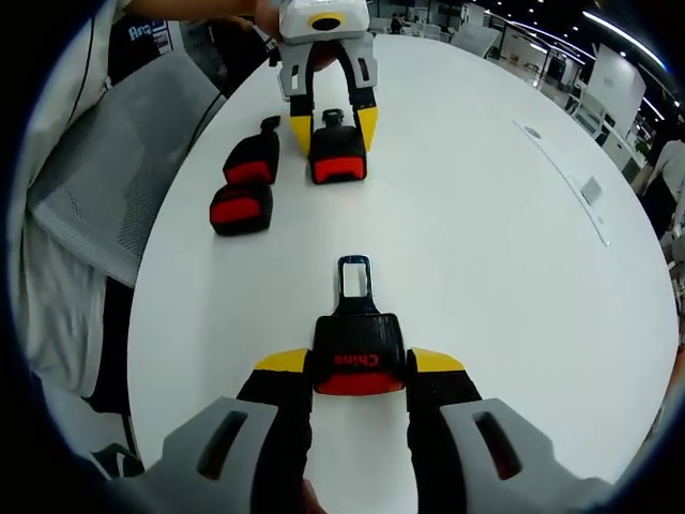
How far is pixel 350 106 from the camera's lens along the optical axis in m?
0.30

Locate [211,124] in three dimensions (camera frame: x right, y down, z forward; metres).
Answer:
(-0.254, -0.242, 0.310)

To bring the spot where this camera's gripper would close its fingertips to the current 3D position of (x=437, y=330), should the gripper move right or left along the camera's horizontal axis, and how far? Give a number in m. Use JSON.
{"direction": "right", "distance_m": 0.055}

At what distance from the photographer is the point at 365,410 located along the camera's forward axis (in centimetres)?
11.5

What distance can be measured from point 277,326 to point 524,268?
212mm

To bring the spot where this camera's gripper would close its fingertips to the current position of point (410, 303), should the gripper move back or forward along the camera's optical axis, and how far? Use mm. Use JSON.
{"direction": "forward", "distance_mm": 25}

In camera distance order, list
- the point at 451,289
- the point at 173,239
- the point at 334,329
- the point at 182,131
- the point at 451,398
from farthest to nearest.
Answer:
the point at 182,131
the point at 173,239
the point at 451,289
the point at 334,329
the point at 451,398

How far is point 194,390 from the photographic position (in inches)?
4.48

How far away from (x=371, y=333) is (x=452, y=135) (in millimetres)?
296

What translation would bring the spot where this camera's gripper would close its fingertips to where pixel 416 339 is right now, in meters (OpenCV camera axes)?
(0.040, -0.007, 0.012)

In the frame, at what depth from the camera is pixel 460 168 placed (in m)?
0.23

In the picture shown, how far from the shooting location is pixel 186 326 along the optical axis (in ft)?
0.45

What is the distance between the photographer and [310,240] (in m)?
0.18

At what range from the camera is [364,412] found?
0.374 feet

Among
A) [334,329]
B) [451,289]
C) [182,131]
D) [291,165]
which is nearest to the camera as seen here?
[334,329]

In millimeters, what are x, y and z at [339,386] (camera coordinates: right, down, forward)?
(-5, 65, 101)

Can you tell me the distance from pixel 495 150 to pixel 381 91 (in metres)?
0.23

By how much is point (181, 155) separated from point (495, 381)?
0.53 meters

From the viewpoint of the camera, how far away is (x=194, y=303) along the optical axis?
0.15 m

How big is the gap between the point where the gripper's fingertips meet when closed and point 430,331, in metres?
0.05

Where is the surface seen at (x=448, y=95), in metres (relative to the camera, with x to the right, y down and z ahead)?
(0.212, -0.341, 0.360)

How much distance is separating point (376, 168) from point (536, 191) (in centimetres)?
22.4

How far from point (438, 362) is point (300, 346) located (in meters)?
0.09

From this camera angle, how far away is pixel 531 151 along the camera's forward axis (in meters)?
0.28

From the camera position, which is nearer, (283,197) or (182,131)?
(283,197)

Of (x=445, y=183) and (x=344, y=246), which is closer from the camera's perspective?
(x=344, y=246)

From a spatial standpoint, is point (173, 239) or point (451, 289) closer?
point (451, 289)
